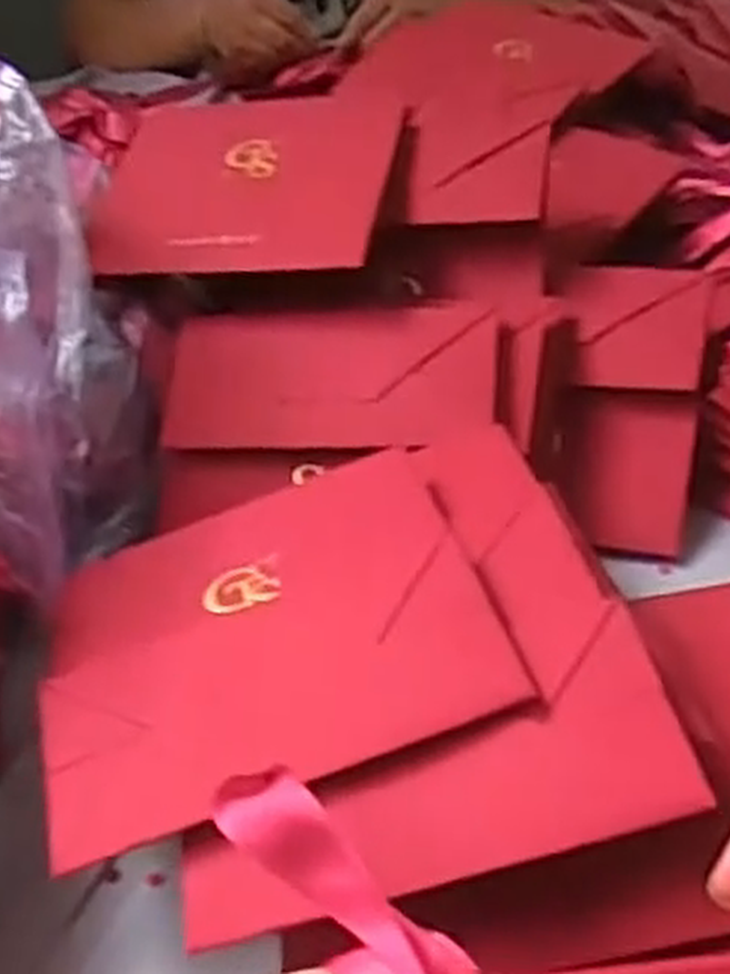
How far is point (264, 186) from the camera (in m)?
0.55
